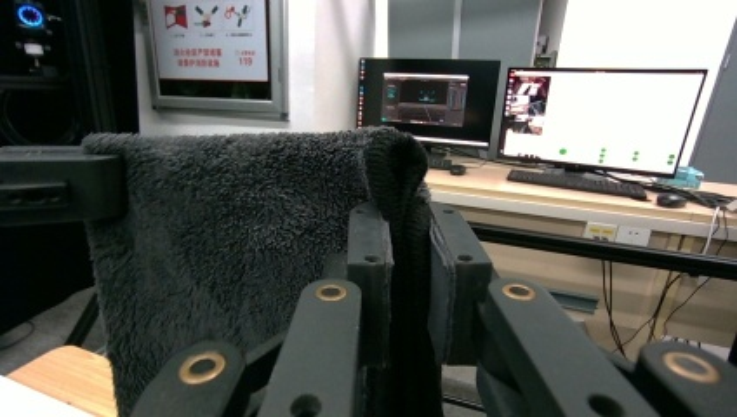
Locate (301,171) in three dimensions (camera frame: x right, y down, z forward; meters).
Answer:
(-0.020, -0.011, 0.116)

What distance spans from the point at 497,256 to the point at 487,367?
1347 mm

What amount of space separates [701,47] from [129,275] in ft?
14.746

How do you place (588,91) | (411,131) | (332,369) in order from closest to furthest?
(332,369), (588,91), (411,131)

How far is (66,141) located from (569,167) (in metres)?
1.903

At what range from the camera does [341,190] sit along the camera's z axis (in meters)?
0.108

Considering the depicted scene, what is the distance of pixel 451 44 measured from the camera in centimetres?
175.3

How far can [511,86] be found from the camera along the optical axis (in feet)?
4.874

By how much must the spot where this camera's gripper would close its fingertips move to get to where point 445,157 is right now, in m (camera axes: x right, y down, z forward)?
(0.359, -0.247, 1.673)

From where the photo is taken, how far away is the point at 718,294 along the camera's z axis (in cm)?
110.1

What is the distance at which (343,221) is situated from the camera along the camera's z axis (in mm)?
110

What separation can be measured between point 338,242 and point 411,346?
3.6cm

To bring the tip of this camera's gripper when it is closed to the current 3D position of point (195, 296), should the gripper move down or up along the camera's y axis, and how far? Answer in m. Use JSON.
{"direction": "down", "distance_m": 0.026}

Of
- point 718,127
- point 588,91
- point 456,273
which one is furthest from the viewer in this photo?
point 718,127

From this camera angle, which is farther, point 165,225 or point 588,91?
point 588,91

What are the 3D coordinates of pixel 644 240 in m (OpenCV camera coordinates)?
(0.834, 0.098, 1.131)

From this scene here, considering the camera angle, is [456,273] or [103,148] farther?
[103,148]

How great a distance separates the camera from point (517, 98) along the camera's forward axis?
4.881 feet

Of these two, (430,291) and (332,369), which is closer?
(332,369)

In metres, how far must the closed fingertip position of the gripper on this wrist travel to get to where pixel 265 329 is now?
0.058

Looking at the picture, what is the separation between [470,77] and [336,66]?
55.7cm

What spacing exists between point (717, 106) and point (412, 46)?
10.665ft

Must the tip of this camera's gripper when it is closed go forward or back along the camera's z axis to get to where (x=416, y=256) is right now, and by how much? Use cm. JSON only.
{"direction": "back", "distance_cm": 1.9}

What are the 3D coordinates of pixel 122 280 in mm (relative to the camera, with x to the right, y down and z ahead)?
(-96, 29, 147)

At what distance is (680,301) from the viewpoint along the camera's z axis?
114.0 centimetres

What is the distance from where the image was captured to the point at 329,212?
4.42 inches

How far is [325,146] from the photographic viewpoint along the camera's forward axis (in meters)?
0.109
